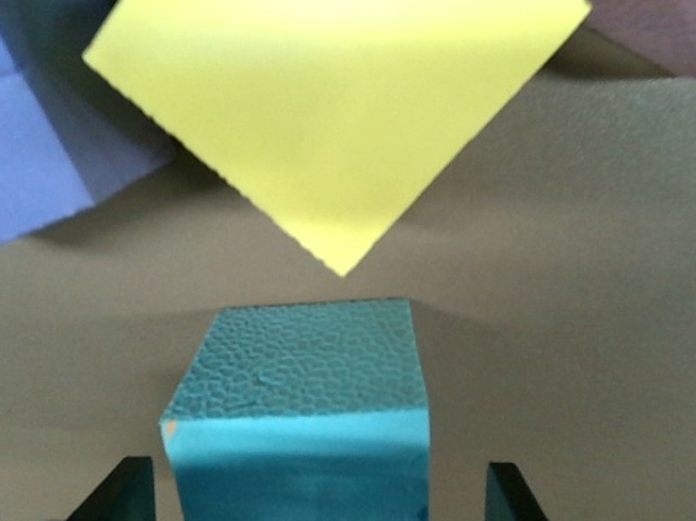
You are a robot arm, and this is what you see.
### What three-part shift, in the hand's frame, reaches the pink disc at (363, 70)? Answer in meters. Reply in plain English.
I can't see the pink disc here.

